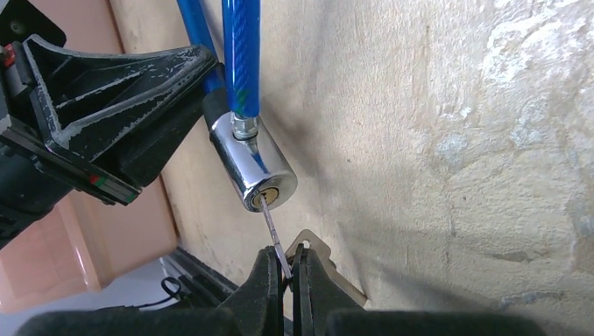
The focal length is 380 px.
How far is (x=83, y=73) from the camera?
217 millimetres

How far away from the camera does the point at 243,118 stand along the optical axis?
0.144 m

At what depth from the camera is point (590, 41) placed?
0.073m

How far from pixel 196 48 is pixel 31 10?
0.149 metres

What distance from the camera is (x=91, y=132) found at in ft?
0.582

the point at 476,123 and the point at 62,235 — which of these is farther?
the point at 62,235

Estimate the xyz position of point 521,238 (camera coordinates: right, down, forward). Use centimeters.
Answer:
(5.6, 1.8, 9.4)

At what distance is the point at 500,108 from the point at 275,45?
0.106m

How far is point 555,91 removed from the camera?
0.080m

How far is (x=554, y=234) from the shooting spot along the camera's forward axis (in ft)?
0.286

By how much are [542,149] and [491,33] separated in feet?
0.094

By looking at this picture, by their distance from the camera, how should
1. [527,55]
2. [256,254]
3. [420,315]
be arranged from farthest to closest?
[256,254] > [527,55] > [420,315]

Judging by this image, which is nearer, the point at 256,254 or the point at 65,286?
the point at 256,254

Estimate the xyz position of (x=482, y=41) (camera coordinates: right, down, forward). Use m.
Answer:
(0.044, -0.030, 0.091)

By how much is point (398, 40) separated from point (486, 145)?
0.040m

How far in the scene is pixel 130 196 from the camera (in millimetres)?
215

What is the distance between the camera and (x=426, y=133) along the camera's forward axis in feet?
0.366
